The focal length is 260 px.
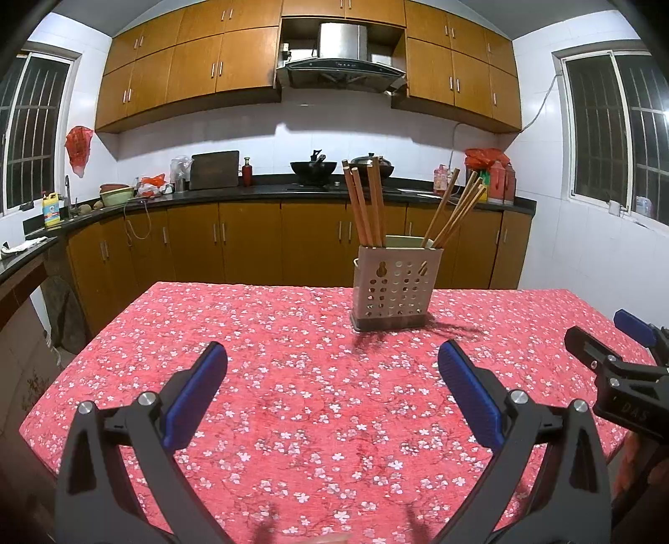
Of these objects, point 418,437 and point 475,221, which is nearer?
point 418,437

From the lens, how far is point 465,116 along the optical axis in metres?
1.566

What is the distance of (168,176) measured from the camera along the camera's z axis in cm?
171.6

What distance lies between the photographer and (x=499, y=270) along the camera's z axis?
1676 millimetres

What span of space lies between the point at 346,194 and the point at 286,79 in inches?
39.05

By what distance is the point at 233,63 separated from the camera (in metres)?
1.171

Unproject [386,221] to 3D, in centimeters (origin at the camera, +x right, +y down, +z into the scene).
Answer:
(31.5, -30.5, 147.3)

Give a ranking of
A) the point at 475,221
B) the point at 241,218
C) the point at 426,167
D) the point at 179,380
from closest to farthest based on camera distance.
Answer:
the point at 179,380 < the point at 241,218 < the point at 475,221 < the point at 426,167

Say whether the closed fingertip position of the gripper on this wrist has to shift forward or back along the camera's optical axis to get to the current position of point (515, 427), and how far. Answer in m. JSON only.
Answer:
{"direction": "back", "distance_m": 0.079}

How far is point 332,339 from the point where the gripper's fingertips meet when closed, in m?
0.254

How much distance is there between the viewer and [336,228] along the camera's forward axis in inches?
57.36

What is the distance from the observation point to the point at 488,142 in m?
1.836

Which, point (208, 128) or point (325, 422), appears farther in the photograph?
point (208, 128)

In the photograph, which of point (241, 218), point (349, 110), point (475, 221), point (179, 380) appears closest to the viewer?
point (179, 380)

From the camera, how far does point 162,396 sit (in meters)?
0.064

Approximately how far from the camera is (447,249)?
5.167 ft

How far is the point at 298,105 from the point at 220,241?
1.183m

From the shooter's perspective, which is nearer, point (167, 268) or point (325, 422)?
point (325, 422)

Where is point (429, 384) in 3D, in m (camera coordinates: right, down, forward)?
(0.120, 0.140, 0.286)

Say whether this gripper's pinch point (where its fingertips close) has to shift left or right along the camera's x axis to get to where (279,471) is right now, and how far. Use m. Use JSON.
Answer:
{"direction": "left", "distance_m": 0.048}

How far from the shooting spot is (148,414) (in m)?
0.054

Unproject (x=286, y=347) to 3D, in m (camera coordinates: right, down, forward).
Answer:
(-0.068, 0.106, 0.353)

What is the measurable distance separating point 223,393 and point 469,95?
2.150 metres

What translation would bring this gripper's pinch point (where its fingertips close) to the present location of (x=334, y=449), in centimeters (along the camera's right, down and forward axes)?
(0.1, 13.4, 7.3)

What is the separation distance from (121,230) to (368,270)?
5.650 feet

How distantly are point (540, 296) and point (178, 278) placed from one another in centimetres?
183.8

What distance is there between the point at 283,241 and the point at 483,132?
6.643 ft
